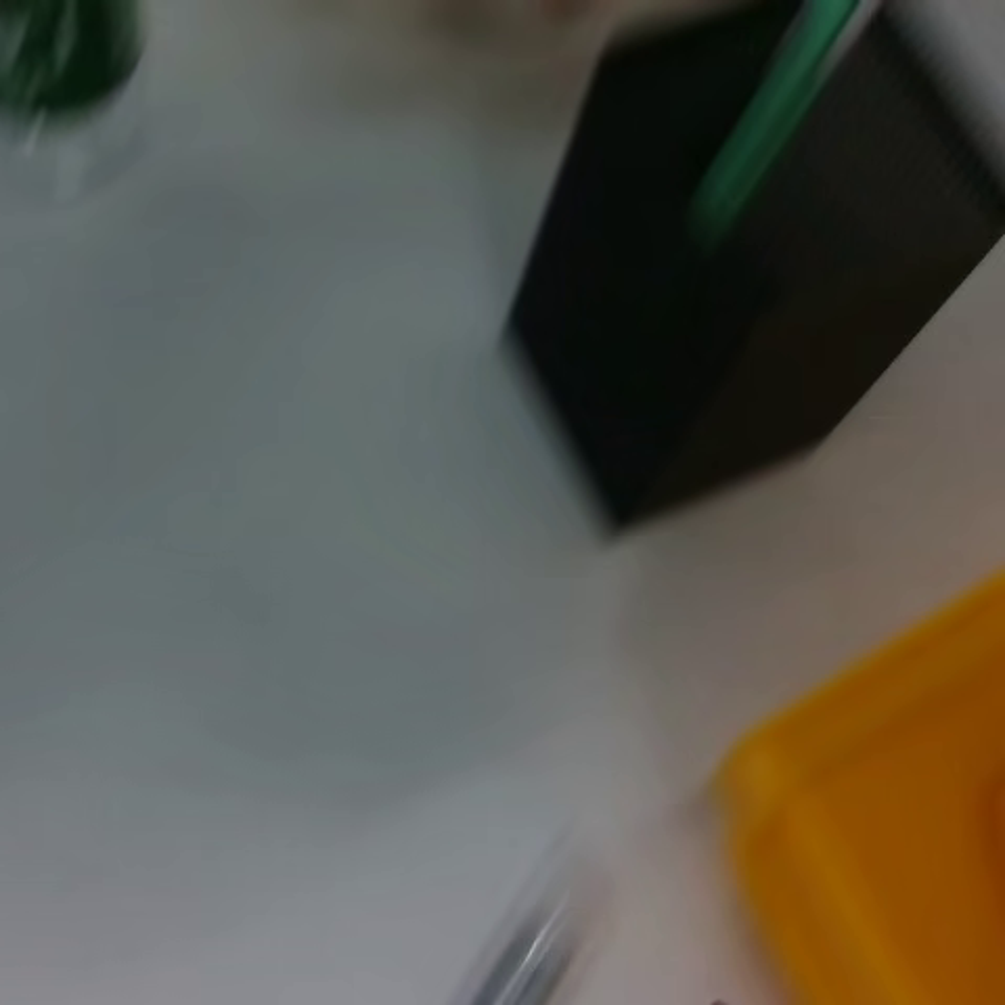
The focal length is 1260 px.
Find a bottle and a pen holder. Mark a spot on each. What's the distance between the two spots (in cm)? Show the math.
Bottle: at (42, 55), depth ≈ 34.4 cm
Pen holder: at (773, 271), depth ≈ 26.4 cm
Difference across the image ≈ 18.5 cm
Depth difference = 34.4 - 26.4 = 8.0 cm
Straight-line distance = √(difference across the image² + depth difference²) = √(18.5² + 8.0²) = 20.2 cm
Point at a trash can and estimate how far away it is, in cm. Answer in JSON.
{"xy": [901, 840], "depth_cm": 32.3}
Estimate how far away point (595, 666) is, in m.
0.338
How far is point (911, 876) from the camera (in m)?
0.320
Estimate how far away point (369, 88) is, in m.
0.397
